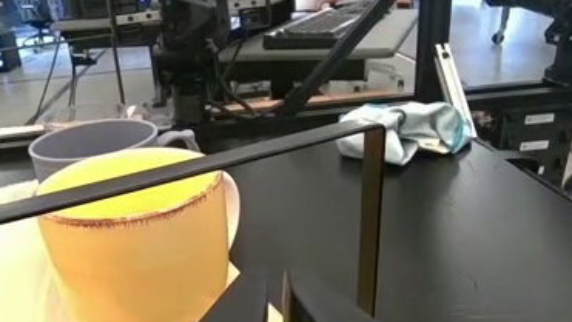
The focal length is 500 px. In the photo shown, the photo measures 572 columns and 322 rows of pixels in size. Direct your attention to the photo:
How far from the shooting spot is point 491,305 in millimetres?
368

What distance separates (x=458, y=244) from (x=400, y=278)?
7.6cm

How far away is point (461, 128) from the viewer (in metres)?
0.636

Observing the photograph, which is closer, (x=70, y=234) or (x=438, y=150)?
(x=70, y=234)

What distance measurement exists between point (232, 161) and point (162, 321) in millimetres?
101

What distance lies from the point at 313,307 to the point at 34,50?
217.18 inches

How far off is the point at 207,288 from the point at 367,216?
0.081 m

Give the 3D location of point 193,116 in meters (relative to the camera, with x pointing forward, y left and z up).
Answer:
(0.759, 0.142, 0.067)

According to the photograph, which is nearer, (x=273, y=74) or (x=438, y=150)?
(x=438, y=150)

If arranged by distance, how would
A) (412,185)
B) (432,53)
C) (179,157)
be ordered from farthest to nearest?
(432,53)
(412,185)
(179,157)

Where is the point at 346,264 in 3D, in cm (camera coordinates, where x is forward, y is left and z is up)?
(42.1, -4.9, -8.7)

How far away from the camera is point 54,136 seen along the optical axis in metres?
0.355

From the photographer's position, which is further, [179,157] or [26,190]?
[26,190]

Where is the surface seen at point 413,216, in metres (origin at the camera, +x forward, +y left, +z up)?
(0.494, -0.122, -0.054)

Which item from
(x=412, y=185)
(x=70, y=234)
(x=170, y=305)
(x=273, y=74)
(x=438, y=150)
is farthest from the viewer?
(x=273, y=74)

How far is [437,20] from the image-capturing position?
2.489 feet

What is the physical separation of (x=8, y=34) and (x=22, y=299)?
5.190 meters

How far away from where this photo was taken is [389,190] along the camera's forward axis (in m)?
0.550

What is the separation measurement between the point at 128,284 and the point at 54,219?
0.041 meters

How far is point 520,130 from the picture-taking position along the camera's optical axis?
824 millimetres

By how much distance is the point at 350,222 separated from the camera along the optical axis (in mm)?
489

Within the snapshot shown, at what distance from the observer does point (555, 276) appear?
1.304ft

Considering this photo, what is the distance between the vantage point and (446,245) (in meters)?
0.445
